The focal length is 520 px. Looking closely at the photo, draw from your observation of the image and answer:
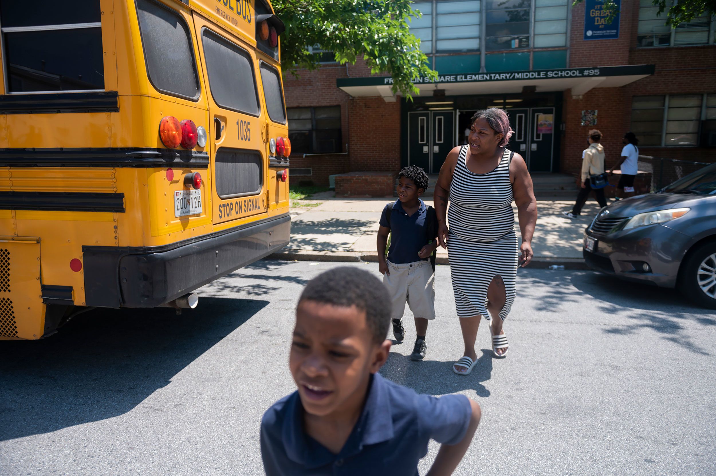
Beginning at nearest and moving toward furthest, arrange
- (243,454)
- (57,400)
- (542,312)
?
1. (243,454)
2. (57,400)
3. (542,312)

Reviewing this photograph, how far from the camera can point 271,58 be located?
556 centimetres

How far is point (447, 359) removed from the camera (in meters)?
4.23

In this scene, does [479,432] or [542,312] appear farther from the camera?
[542,312]

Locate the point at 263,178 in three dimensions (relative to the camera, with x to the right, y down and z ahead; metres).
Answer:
(-0.93, -0.59, 5.16)

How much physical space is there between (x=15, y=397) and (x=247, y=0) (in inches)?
152

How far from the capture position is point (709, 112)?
17.3 meters

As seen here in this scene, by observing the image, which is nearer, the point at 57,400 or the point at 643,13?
the point at 57,400

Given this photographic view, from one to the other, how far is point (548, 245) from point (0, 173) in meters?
7.43

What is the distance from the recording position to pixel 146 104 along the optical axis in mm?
3275

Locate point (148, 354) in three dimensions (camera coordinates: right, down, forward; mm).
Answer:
(-1732, 966, 4320)

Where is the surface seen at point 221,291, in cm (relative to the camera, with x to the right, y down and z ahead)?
(-166, 65, 634)

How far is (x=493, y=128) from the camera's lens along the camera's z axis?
3.57 meters

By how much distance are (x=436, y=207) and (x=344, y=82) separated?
12.9 m

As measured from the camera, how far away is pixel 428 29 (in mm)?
17641

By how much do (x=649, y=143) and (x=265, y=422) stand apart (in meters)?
19.6

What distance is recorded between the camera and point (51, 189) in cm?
341

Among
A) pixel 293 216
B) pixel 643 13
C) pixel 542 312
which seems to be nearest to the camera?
pixel 542 312

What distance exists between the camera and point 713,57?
55.6 feet

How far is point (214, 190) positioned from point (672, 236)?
4670 millimetres

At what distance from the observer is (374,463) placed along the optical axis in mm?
1296

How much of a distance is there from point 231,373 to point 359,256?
430 cm

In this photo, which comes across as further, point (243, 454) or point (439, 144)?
point (439, 144)
